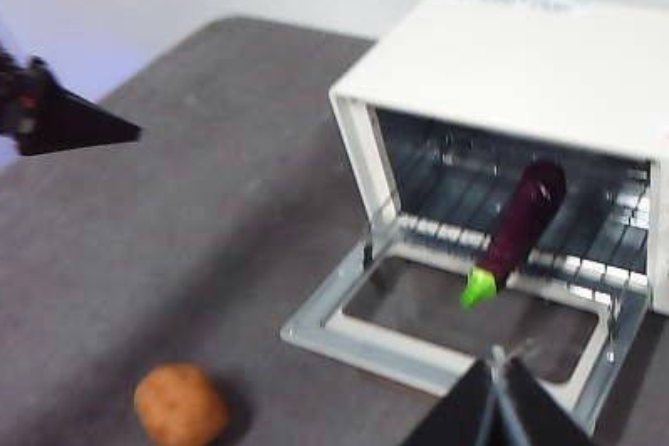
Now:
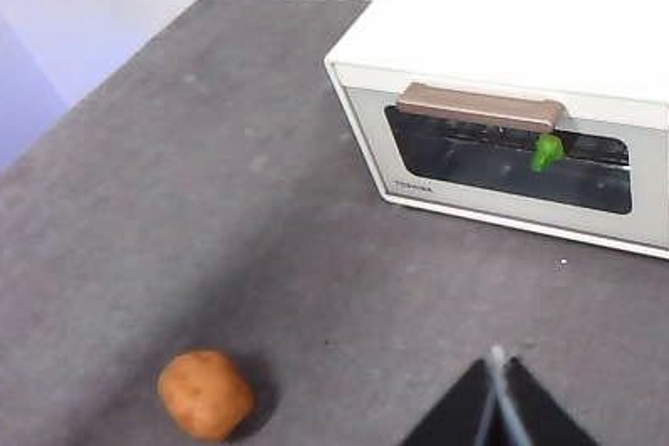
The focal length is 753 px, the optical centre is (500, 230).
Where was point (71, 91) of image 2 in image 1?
hidden
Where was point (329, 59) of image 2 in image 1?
[334, 92]
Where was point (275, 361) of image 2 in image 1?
[253, 381]
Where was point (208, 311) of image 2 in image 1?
[190, 327]
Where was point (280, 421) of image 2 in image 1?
[253, 442]
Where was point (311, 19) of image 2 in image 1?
[314, 52]
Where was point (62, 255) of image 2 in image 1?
[48, 262]
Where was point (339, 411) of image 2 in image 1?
[313, 436]
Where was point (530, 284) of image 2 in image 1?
[512, 323]
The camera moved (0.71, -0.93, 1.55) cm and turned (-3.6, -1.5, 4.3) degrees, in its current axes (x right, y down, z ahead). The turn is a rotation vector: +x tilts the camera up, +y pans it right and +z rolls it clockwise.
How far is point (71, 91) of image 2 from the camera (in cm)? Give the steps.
Match in image 1: hidden, so can't triangulate
Depth by eye ≈ 163.2 cm
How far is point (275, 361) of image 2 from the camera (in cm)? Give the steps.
Match in image 1: (253, 381)
Lens distortion: small
With the camera's turn undone = (253, 381) rotated by (3.6, 1.5, -4.3) degrees = (287, 348)
Shift in y = 348 − 361 = -13 px
Pixels from centre = 348 − 230 = 118 px
Depth = (focal length × move down − pixels from centre × move ahead) / shift = (753 × (-0.93) − 118 × 1.55) / (-13) = (-700.29 − 182.9) / (-13) = -883.19 / (-13) = 67.9 cm
